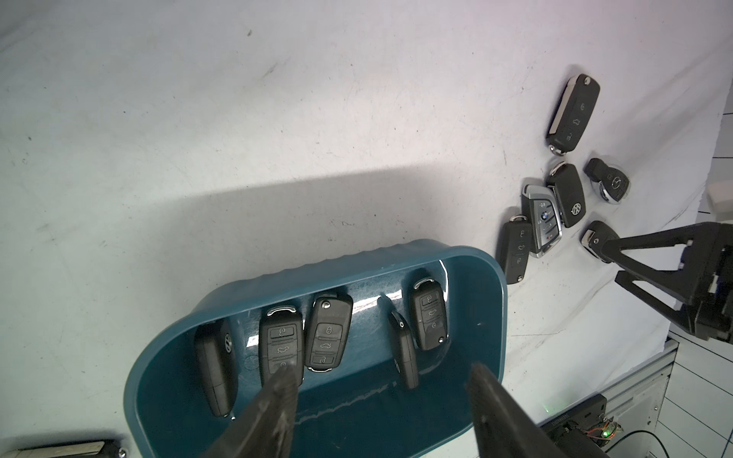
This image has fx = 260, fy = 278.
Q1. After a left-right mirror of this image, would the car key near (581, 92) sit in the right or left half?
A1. left

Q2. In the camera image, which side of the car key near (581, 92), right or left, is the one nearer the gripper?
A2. left

